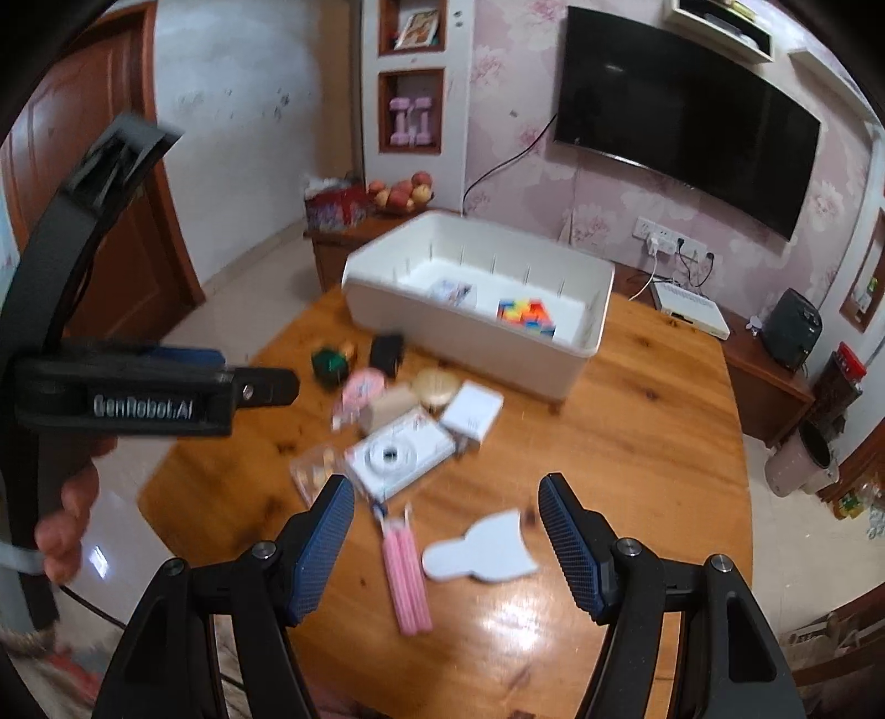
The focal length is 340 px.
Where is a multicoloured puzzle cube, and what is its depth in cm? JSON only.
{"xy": [530, 313], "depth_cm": 37.7}
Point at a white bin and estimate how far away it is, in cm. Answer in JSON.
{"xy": [508, 358], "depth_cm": 34.1}
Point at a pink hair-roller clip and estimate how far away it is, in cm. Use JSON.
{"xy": [397, 545], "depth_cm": 23.7}
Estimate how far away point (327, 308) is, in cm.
45.9
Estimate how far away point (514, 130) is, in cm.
101.1
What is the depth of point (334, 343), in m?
0.410
